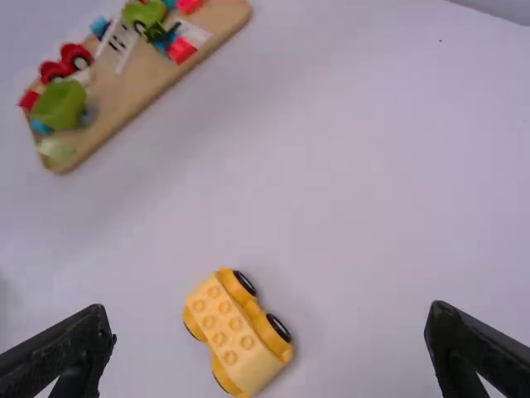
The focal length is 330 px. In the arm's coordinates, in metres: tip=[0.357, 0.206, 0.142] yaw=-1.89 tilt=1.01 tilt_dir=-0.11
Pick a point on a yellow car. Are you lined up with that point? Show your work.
Yellow car: at (247, 340)
Spot straight below the gripper: (345, 361)
Error right in the image ≈ -0.062 m
Error up in the image ≈ 0.012 m
Image right, in the arm's axes = (cos(yaw), sin(yaw)) = (cos(-1.89), sin(-1.89)) = (-0.314, -0.949)
Image up, in the arm's axes = (-sin(yaw), cos(yaw)) = (0.949, -0.314)
Move = error right × image right + error up × image up = -0.062 × (-0.314, -0.949) + 0.012 × (0.949, -0.314) = (0.031, 0.055) m
Target = tip + move = (0.357, 0.206) + (0.031, 0.055) = (0.388, 0.261) m
Length of the move = √(0.031² + 0.055²) = 0.063 m
Lined up (within 0.02 m)? 0.063 ≥ 0.02, so no
